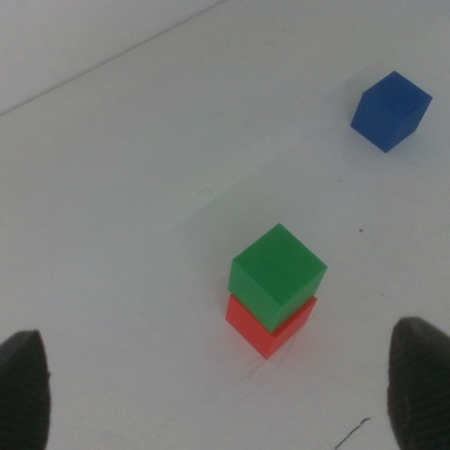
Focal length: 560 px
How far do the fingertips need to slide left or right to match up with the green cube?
It's 0.048 meters right.
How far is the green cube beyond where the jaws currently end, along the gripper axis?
Estimated 0.262 meters.
